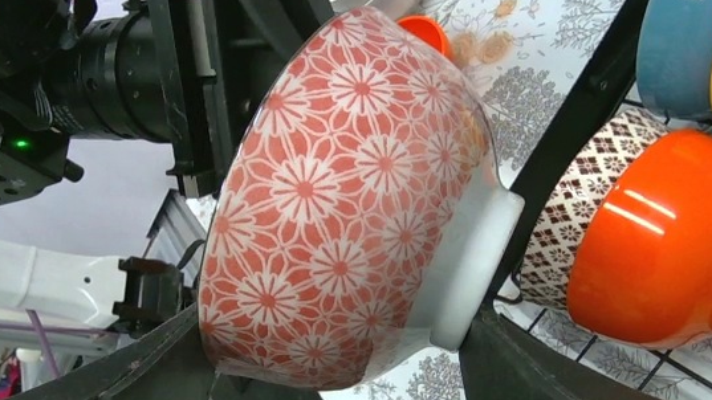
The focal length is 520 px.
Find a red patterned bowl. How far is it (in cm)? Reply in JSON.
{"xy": [365, 219], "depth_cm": 10.8}
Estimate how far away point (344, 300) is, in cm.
11.3
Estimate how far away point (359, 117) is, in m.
0.110
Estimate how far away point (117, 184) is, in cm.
80.5
